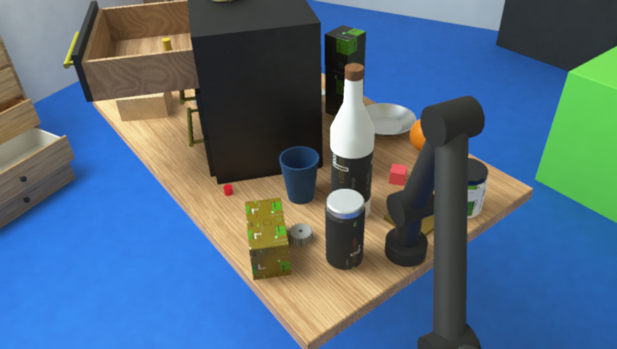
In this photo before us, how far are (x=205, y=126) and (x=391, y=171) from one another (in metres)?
0.384

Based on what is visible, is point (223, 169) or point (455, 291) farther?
point (223, 169)

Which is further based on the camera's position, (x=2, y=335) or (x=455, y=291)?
(x=2, y=335)

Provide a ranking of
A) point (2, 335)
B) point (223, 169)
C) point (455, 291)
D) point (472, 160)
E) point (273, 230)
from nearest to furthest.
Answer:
point (455, 291)
point (273, 230)
point (472, 160)
point (223, 169)
point (2, 335)

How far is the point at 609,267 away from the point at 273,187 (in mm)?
1604

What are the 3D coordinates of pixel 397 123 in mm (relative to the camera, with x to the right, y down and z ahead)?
(216, -123, 1205)

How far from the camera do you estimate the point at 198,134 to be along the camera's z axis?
1.202 metres

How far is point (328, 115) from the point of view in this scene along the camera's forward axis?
1.255 meters

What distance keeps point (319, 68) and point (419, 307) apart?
1.207 m

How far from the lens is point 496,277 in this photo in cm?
194.5

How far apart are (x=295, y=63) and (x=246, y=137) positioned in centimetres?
18.0

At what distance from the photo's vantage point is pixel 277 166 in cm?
105.1

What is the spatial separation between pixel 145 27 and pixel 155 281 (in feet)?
3.887

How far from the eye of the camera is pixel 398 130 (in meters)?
1.182

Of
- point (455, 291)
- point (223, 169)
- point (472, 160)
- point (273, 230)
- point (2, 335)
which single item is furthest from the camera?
point (2, 335)

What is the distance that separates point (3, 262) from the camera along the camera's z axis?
2087 millimetres

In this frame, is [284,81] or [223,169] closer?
[284,81]

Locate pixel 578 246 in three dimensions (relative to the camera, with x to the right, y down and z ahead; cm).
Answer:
(112.1, 29.7, 206.2)

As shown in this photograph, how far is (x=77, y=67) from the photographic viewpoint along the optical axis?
2.791 ft

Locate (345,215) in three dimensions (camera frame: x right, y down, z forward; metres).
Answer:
(0.058, 0.064, 0.769)

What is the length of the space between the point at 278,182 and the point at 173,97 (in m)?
0.488

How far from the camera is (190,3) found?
98.5cm

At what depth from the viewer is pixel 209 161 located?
3.363 feet
